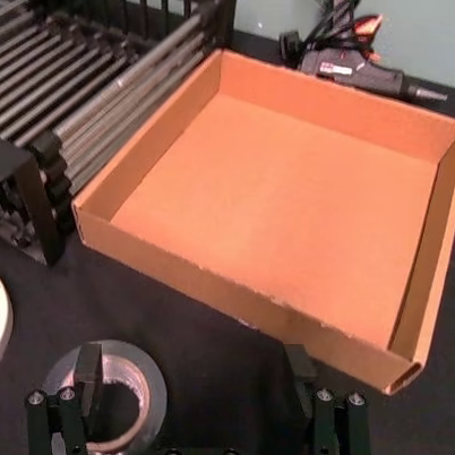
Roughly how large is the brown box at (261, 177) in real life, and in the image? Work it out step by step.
Real span: about 20.1 cm
Edge pixels: (147, 121), (446, 268)
Apparent span = sqrt((446 - 147)^2 + (268 - 121)^2) = 333 px
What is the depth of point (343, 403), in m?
0.153
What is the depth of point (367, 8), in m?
0.393
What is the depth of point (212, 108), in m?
0.383
